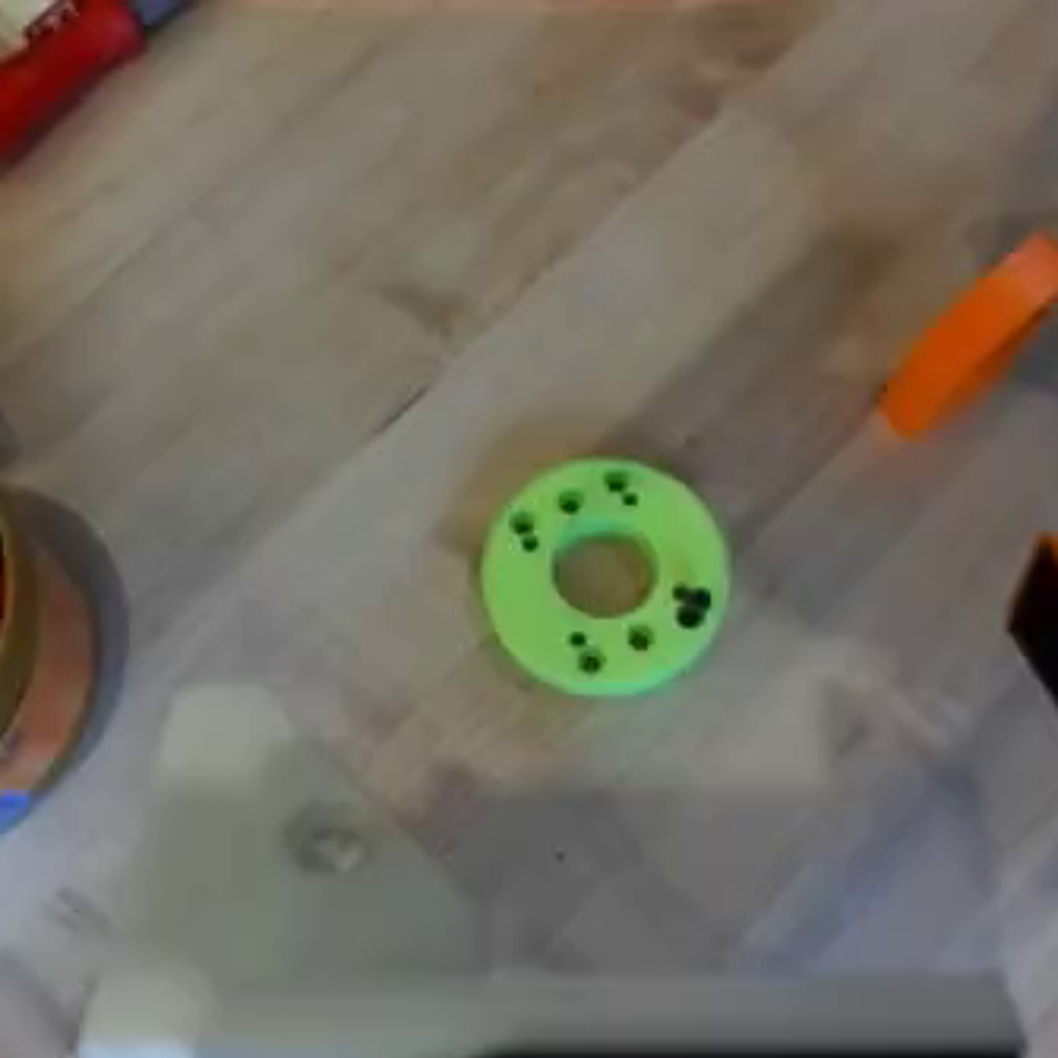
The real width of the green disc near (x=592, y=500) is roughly 9.2 centimetres.
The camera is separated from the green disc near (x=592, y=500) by 44.3 centimetres.
